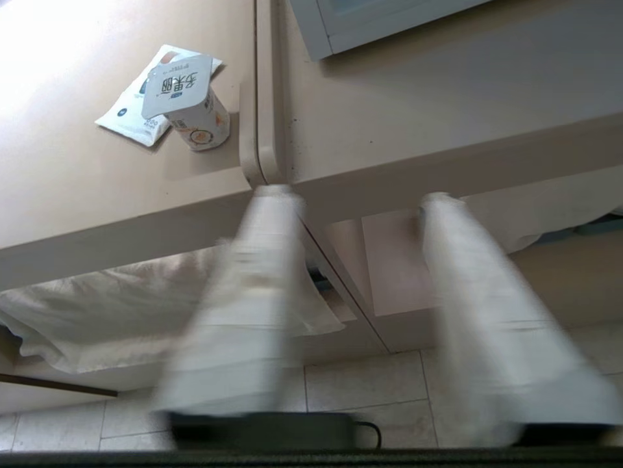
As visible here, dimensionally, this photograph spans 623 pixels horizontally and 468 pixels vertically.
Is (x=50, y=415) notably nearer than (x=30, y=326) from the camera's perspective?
No

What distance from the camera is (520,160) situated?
0.360 m

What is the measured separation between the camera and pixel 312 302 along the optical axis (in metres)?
0.802

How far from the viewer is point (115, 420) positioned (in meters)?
1.333

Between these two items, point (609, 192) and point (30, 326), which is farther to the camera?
point (30, 326)

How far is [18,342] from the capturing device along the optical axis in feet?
3.275

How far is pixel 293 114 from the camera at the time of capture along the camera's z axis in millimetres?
397

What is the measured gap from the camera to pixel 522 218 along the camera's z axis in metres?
0.664

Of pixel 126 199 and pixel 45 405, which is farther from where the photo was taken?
pixel 45 405

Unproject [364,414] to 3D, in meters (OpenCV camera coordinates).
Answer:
(0.142, 0.486, 1.133)

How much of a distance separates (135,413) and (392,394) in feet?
2.625

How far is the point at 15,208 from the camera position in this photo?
17.64 inches

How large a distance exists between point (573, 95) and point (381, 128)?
15.2cm

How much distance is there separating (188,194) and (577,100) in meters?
0.334

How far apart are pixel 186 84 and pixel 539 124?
0.957ft

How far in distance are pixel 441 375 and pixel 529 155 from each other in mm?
895

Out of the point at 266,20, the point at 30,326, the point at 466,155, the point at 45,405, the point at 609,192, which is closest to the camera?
the point at 466,155

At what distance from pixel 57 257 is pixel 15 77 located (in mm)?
288

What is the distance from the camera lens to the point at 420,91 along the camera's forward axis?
0.367 metres

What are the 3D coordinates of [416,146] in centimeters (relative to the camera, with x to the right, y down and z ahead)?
(8.6, -7.2, 34.6)

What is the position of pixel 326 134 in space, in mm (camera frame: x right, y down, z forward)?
(13, -88, 377)

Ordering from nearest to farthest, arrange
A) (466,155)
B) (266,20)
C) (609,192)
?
(466,155), (266,20), (609,192)

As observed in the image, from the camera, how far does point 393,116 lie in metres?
0.365
